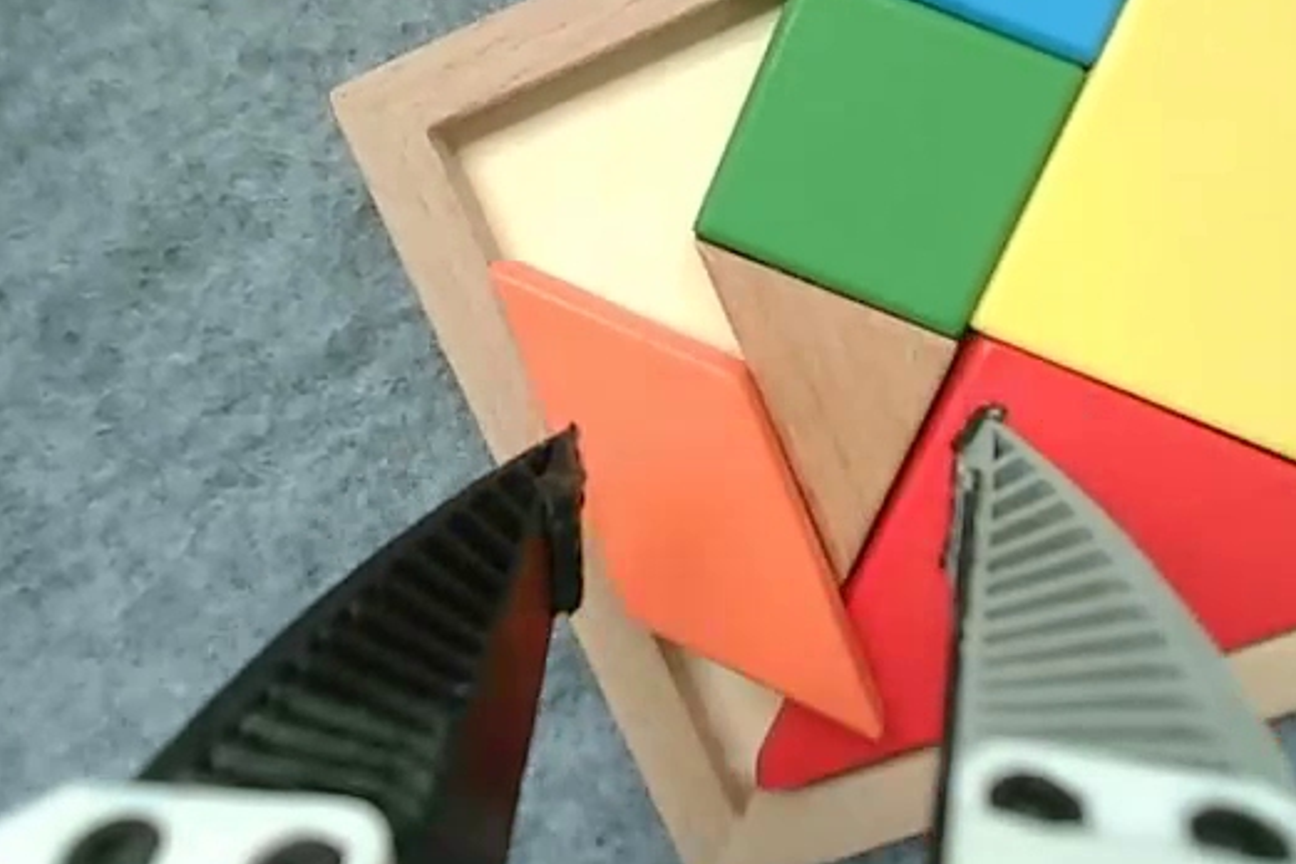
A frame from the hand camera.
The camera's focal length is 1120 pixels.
how wide would u say the green square is
Answer: 34 mm
I'm wondering how far the large yellow triangle located at (1205,256) is from the red triangle located at (1272,547).
Answer: 37 mm
